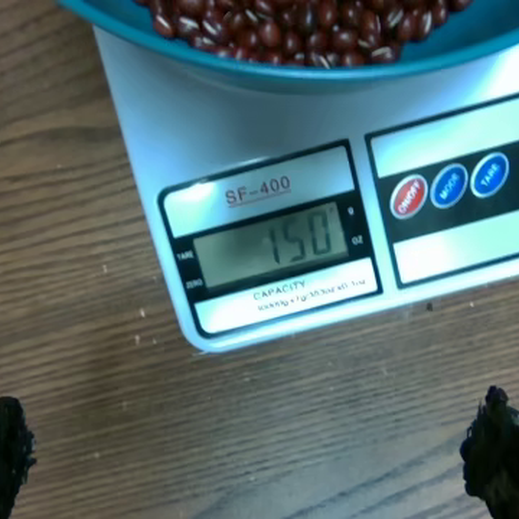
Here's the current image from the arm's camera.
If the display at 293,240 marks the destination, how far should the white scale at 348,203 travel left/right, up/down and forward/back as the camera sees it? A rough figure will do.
left by 19 millimetres, then down by 12 millimetres, then forward by 2 millimetres
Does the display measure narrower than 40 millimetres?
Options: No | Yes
Yes
